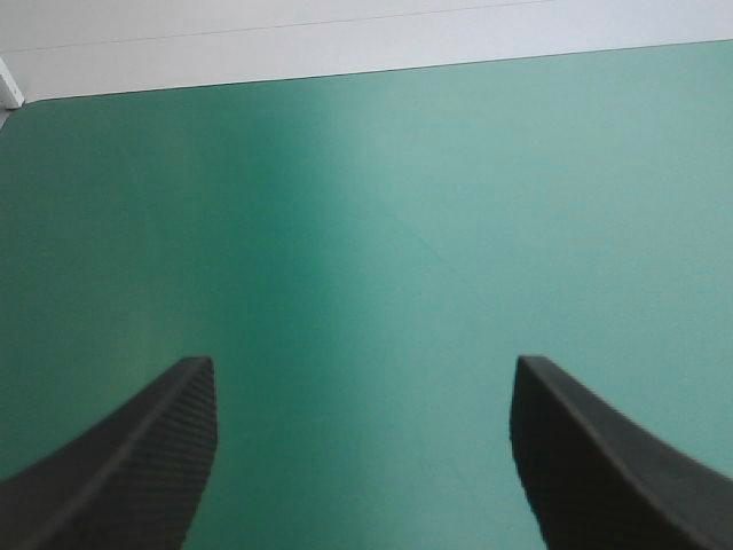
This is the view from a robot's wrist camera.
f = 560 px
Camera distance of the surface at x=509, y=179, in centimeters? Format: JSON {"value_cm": 49.1}
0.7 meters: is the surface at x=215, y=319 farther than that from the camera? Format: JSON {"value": false}
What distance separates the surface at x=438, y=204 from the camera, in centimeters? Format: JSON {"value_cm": 47.5}
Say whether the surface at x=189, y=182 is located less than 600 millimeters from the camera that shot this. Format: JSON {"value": true}
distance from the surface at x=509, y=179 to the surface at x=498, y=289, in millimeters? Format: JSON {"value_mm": 122}
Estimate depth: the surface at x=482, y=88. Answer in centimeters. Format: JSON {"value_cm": 58.3}
